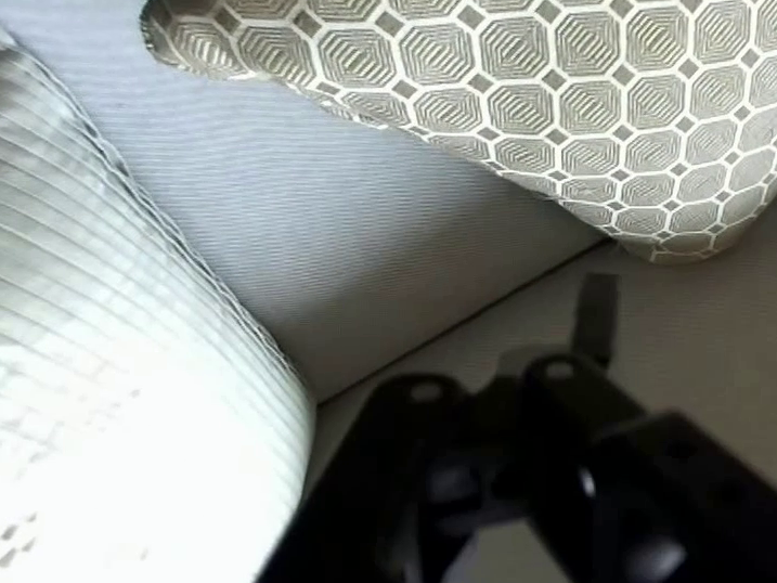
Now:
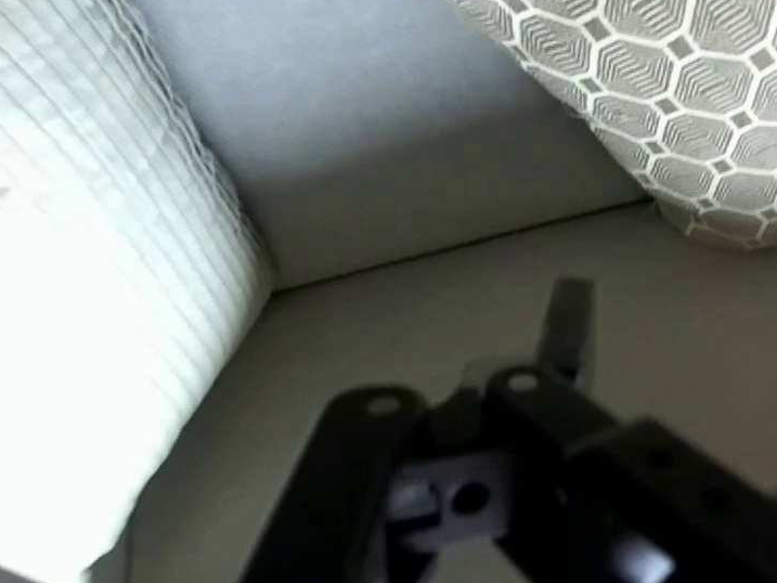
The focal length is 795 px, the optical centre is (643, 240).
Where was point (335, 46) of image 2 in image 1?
[329, 193]
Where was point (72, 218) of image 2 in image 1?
[173, 399]
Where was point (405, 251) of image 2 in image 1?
[420, 341]
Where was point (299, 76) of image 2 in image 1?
[304, 226]
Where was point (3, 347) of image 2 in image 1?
[153, 518]
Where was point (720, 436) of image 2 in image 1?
[726, 414]
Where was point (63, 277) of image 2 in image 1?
[180, 448]
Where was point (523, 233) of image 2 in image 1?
[514, 297]
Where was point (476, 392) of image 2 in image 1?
on the gripper
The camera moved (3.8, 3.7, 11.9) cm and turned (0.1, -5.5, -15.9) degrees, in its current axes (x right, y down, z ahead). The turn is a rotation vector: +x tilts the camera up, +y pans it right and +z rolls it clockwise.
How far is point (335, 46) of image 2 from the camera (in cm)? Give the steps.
Match in image 1: (329, 193)
Lens distortion: small
With the camera's turn undone = (329, 193) rotated by (-0.1, 5.5, 15.9) degrees = (437, 125)
Disparity in x = 437 - 335 = 102 px
Pixels from centre = 437 - 643 = -206 px
Depth = (focal length * move right - pixels from centre * move ahead) / disparity = (795 * 3.8 - (-206) * 11.9) / 102 = (3021 - (-2451.4)) / 102 = 5472.4 / 102 = 53.7 cm
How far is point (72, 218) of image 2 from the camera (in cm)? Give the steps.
Match in image 1: (173, 399)
Lens distortion: small
With the camera's turn undone = (173, 399) rotated by (-0.1, 5.5, 15.9) degrees = (246, 274)
Disparity in x = 246 - 72 = 174 px
Pixels from centre = 246 - 643 = -397 px
Depth = (focal length * move right - pixels from centre * move ahead) / disparity = (795 * 3.8 - (-397) * 11.9) / 174 = (3021 - (-4724.3)) / 174 = 7745.3 / 174 = 44.5 cm
